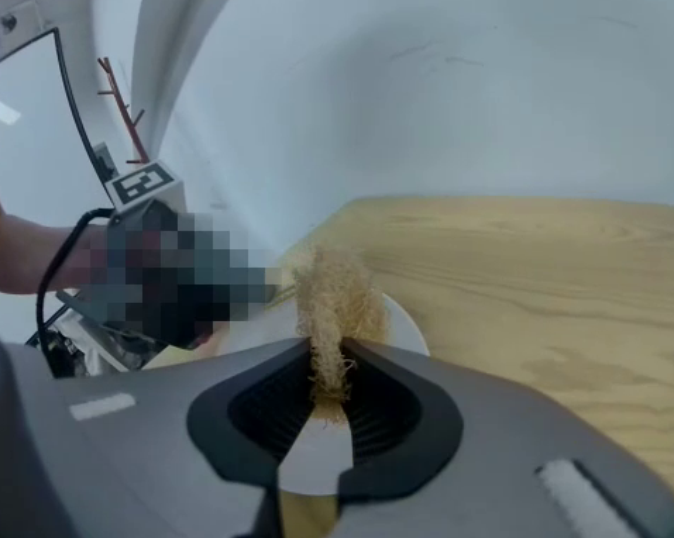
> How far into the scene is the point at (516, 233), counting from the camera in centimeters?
20.7cm
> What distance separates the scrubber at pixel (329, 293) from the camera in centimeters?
11.9cm
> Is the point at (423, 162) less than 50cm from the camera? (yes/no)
yes
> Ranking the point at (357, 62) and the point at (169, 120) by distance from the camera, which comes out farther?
the point at (169, 120)
